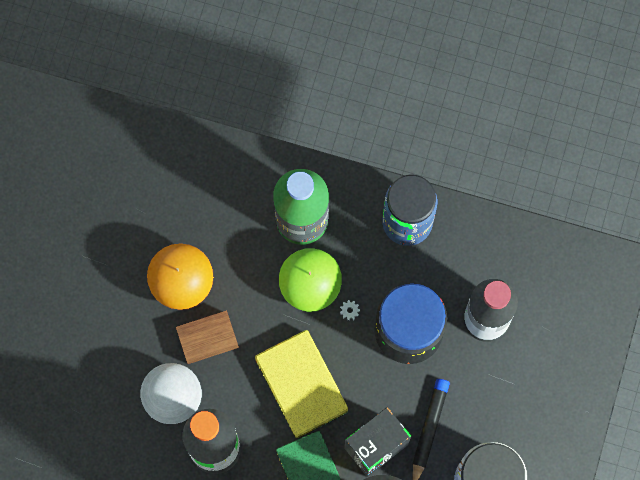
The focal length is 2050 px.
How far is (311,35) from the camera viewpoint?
3.21m

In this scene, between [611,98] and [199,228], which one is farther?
[611,98]

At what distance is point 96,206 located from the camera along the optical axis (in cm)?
249.9

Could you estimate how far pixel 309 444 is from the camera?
2412 millimetres

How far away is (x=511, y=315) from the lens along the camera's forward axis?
2.35 metres

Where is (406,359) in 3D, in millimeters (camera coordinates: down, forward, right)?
(141, 2418, 102)

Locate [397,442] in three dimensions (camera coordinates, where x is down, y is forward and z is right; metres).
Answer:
(0.232, 2.347, 0.089)

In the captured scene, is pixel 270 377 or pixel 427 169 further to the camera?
pixel 427 169

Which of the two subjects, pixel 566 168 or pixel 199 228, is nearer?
pixel 199 228

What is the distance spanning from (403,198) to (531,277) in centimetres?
21.6

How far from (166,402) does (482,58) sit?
1044 mm

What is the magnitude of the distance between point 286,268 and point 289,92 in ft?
2.67

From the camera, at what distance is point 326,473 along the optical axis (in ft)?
7.89

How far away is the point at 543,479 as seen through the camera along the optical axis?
2.43 metres

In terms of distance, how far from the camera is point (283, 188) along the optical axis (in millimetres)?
2354

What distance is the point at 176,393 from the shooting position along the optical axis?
7.806 feet

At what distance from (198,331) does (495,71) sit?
0.94 meters
